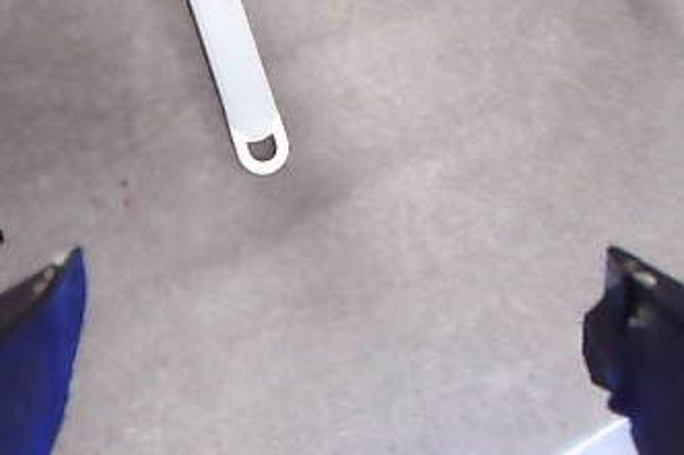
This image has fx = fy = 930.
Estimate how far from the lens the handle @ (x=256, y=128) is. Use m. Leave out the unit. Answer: 0.351
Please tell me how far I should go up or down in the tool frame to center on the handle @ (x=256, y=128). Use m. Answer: down 0.064
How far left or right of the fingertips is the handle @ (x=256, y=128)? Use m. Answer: left 0.034
